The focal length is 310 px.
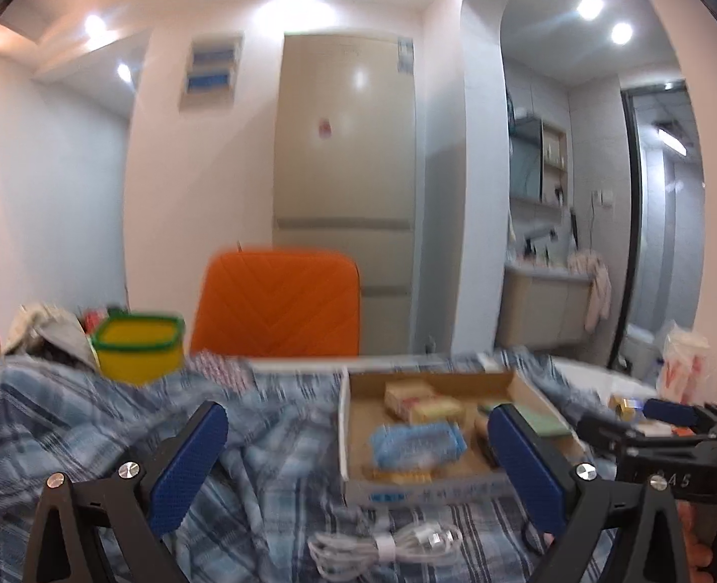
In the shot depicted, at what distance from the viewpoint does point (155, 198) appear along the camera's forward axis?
1.34m

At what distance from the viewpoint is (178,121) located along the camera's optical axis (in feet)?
4.20

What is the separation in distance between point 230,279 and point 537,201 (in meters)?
1.90

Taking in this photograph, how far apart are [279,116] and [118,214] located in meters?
2.70

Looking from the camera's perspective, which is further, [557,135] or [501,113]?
[557,135]

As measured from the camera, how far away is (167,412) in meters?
0.21

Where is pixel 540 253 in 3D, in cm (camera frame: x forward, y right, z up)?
(179.7, 121.0, 26.9)

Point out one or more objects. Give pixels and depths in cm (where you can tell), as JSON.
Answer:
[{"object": "coiled white cable", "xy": [387, 545]}, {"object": "orange chair", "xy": [279, 303], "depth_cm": 57.7}, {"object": "blue plaid shirt", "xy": [105, 432], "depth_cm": 13.1}]

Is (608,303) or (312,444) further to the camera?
(608,303)

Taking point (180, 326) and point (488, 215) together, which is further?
point (488, 215)

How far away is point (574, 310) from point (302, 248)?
4.956 ft

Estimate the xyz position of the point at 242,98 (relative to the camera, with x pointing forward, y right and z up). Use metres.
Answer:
(1.324, -0.605, 1.036)

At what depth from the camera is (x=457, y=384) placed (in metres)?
0.38

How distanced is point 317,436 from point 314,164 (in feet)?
3.06

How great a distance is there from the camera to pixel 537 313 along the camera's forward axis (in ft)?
4.60

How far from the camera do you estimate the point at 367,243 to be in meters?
1.11

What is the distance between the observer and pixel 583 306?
4.816 feet

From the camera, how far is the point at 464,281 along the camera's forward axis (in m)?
1.29
